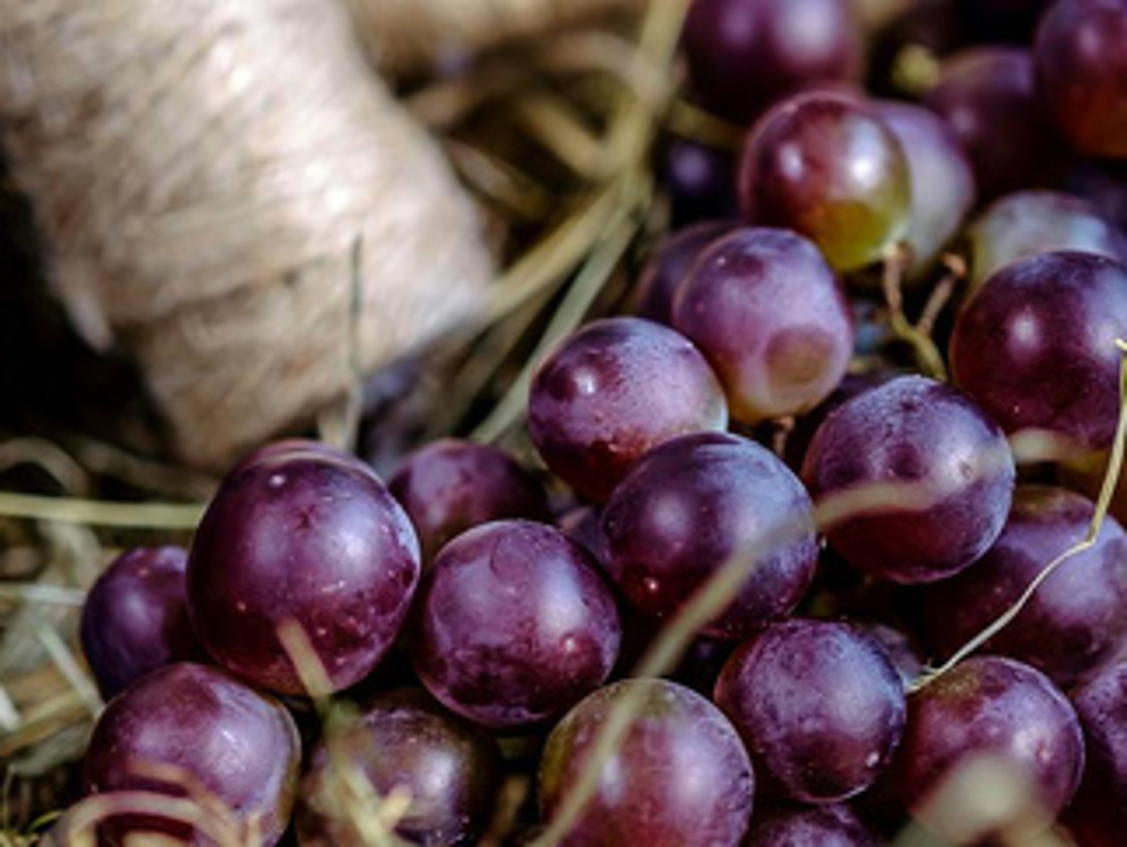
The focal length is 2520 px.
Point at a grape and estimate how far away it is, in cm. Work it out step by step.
Position in the image: (302, 568)
Opposite edges: (232, 670), (369, 470)
Size in pixels = sqrt((369 - 232)^2 + (670 - 470)^2) = 242 px
Physical size ≈ 1.9 cm
Distance = focal length * physical size / size in pixels = 2520 * 1.9 / 242 = 19.8 cm
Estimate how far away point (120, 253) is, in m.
0.26
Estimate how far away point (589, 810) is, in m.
0.19
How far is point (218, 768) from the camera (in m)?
0.20
